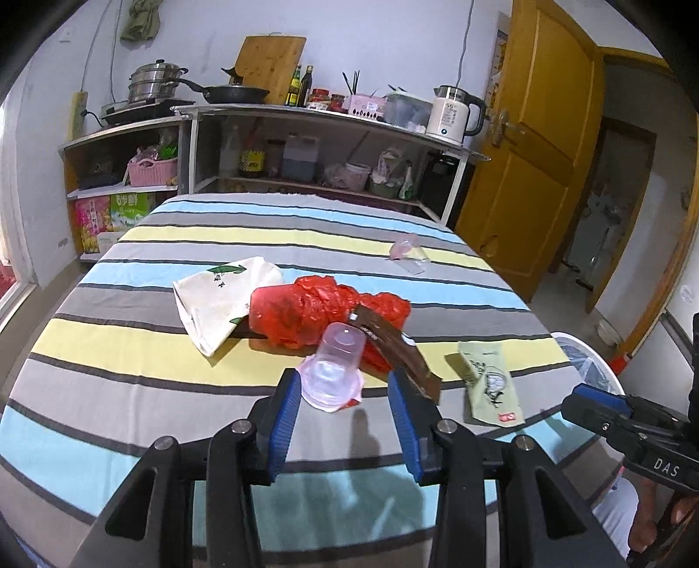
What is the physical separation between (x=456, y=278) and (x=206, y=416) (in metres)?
0.337

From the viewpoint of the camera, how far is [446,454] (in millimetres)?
65

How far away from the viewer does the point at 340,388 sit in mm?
165

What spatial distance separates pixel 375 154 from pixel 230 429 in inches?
55.61

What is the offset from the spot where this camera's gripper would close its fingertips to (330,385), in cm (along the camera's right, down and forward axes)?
(-1.0, 1.6, 3.4)

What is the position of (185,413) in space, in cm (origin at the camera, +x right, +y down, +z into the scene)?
(-9.7, 6.5, 13.1)

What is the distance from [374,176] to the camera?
115.1 cm

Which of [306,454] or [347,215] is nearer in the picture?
[306,454]

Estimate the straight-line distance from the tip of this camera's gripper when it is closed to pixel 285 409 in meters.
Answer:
0.046

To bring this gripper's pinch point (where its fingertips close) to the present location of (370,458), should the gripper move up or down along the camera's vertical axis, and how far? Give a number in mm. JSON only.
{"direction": "down", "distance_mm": 54}

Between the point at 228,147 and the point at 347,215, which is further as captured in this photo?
the point at 228,147

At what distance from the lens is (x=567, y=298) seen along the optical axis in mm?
1915

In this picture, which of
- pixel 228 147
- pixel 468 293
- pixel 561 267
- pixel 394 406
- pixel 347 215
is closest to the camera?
pixel 394 406

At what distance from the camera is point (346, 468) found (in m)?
0.130

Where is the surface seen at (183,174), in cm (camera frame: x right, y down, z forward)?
(-59.1, -47.4, 75.4)

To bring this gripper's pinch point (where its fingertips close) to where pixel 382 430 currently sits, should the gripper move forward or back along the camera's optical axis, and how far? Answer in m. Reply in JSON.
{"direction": "forward", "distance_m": 0.025}

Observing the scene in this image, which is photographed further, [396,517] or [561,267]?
[561,267]

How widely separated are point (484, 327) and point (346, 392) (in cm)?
19.0

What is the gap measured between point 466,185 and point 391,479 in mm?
1253

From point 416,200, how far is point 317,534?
4.511 ft

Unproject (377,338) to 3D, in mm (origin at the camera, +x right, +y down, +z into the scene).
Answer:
(19, 21, 166)

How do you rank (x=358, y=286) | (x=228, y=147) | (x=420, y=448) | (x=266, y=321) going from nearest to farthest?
(x=420, y=448) < (x=266, y=321) < (x=358, y=286) < (x=228, y=147)

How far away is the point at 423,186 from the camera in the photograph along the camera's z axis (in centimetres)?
124.1

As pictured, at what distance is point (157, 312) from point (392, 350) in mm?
193

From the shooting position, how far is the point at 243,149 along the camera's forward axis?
98.8cm

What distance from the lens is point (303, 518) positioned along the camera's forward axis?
0.332 feet

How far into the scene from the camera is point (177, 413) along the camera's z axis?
129 millimetres
